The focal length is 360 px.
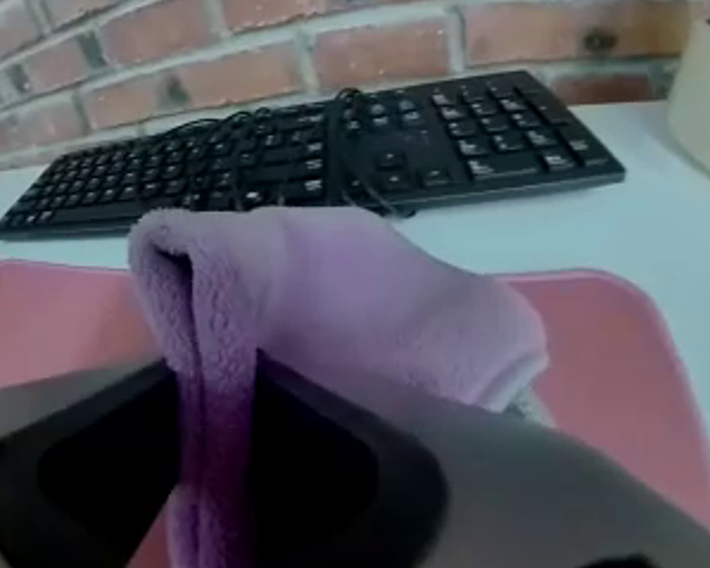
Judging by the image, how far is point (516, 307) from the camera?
5.93 inches

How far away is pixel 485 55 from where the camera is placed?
0.825ft

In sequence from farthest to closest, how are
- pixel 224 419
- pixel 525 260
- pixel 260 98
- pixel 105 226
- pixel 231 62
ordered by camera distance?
pixel 260 98, pixel 231 62, pixel 105 226, pixel 525 260, pixel 224 419

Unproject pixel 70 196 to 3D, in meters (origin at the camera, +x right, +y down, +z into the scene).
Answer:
(-0.217, -0.058, 0.214)

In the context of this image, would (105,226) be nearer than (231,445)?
No

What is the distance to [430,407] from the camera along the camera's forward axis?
89mm

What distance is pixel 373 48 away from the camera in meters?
0.24

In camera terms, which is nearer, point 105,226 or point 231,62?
point 105,226

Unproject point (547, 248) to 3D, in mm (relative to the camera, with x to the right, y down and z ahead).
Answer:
(90, -13, 173)

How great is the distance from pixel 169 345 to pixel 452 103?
220 mm

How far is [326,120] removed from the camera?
0.23 metres

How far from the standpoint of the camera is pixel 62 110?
264 mm

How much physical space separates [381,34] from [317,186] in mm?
149

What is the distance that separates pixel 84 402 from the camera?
0.06m

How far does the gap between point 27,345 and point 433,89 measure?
309 millimetres

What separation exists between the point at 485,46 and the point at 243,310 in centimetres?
27.3

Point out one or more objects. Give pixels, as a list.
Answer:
- lilac fleece cloth (350,291)

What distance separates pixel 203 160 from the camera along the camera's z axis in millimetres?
218
